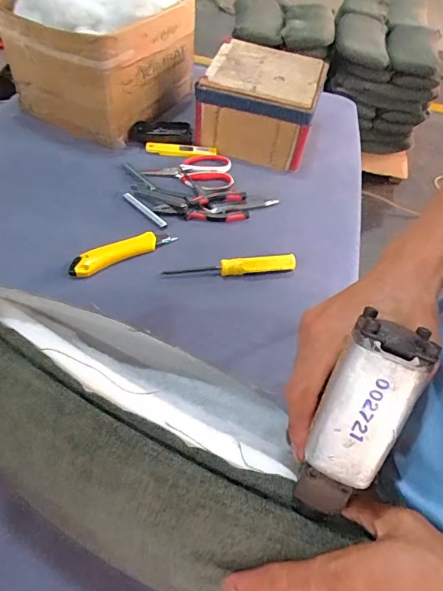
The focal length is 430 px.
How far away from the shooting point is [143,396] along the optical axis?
0.293 m

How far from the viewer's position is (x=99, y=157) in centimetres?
80.8

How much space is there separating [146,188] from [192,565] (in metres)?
0.590

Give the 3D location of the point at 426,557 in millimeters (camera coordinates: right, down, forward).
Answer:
(112, 142, 234)

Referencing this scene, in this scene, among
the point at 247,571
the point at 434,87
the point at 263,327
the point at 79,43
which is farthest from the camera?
the point at 434,87

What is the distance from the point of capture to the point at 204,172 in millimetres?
796

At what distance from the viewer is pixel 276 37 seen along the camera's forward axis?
2010 millimetres

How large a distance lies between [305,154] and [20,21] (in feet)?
1.834

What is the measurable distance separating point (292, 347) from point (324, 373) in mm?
314

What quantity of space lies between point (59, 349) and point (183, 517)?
0.141 metres

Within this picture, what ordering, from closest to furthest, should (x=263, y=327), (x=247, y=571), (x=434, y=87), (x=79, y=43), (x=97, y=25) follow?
1. (x=247, y=571)
2. (x=263, y=327)
3. (x=79, y=43)
4. (x=97, y=25)
5. (x=434, y=87)

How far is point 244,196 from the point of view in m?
0.738

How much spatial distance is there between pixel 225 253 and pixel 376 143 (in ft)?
5.215

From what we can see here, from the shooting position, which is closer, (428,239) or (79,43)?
(428,239)

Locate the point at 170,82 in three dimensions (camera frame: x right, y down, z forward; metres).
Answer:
(-0.105, -0.439, 0.888)

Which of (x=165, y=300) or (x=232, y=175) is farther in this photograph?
(x=232, y=175)

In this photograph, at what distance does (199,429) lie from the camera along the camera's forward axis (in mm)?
285

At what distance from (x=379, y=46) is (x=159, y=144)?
1529mm

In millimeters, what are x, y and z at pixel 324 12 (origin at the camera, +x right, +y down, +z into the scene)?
(494, -1351, 2055)

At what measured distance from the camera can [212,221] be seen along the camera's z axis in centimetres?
72.0

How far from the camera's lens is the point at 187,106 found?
3.185 feet

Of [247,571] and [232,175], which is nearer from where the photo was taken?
[247,571]

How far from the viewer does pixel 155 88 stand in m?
0.856
